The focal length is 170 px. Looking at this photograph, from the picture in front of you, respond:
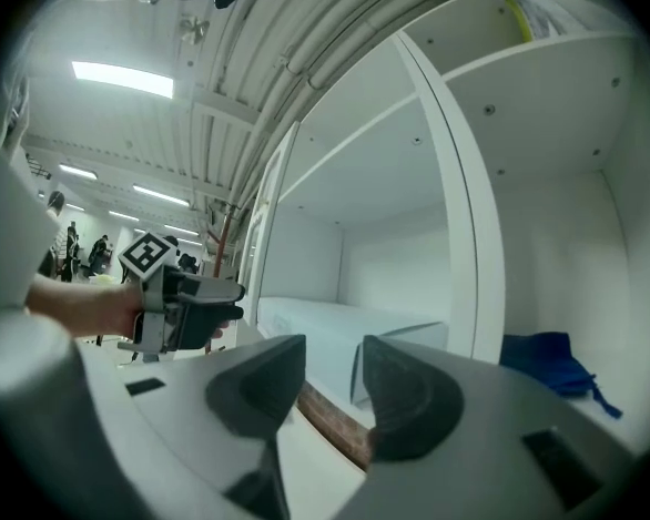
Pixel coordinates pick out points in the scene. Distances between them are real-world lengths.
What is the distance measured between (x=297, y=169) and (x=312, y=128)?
17.2 cm

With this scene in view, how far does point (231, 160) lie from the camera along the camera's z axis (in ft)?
6.517

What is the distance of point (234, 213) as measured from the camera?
2953 mm

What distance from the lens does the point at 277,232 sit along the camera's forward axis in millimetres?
417

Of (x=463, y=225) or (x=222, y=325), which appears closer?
(x=463, y=225)

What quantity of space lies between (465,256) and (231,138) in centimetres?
243.1

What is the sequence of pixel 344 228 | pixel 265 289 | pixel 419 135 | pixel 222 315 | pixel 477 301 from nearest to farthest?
pixel 477 301 → pixel 419 135 → pixel 222 315 → pixel 265 289 → pixel 344 228

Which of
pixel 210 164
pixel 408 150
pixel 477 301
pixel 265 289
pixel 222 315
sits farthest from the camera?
pixel 210 164

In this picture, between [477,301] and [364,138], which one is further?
[364,138]

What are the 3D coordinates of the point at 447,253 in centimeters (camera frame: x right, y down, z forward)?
(23.5, -1.1, 27.7)

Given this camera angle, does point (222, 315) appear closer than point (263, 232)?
Yes

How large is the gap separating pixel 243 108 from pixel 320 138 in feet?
4.606

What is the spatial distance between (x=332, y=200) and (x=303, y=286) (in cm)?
23.9

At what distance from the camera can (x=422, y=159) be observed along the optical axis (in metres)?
0.200

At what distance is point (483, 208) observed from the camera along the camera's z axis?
0.072 metres

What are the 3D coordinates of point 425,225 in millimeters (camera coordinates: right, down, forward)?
(217, -74, 323)

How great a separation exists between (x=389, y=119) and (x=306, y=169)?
0.371 m

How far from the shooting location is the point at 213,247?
10.032 feet

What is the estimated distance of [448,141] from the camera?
0.090 m

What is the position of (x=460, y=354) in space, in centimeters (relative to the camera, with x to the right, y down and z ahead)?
(7.5, 5.3, 7.0)

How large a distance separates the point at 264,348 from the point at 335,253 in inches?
17.89

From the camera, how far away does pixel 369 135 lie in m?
0.184

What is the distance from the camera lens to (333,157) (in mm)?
237
